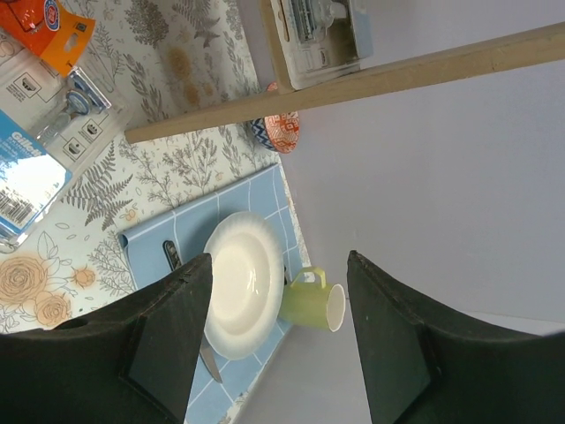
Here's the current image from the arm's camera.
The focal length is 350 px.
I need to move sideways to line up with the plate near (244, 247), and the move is 6 cm left.
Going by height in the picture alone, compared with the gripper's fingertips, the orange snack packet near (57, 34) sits higher.
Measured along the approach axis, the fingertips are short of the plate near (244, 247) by 23 cm.
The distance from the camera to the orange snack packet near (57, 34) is 30 cm.
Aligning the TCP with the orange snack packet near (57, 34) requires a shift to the left.
